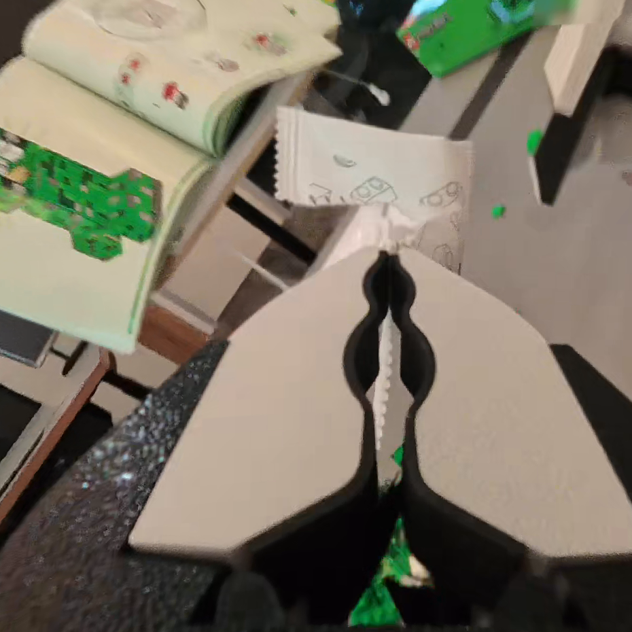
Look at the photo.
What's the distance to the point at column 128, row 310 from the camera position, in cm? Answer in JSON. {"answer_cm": 44.7}
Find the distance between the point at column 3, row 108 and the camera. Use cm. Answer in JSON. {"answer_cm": 44.3}
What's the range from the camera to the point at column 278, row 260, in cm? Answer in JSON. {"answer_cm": 359.5}
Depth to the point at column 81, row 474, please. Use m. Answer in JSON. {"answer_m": 0.077}
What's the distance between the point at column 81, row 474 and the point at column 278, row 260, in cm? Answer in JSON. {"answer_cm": 354.4}
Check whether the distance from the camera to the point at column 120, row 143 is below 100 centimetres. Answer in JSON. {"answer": true}
